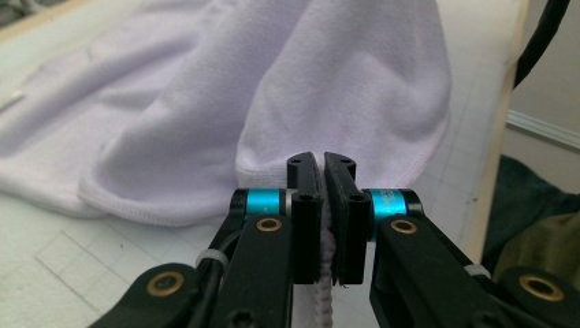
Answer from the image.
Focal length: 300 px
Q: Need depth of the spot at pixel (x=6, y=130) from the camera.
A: I'd say 254 mm.
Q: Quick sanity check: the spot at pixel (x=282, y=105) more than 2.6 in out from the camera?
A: Yes
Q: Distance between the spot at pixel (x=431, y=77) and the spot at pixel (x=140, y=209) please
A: 195 mm or so.
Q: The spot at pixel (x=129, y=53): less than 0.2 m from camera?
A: No
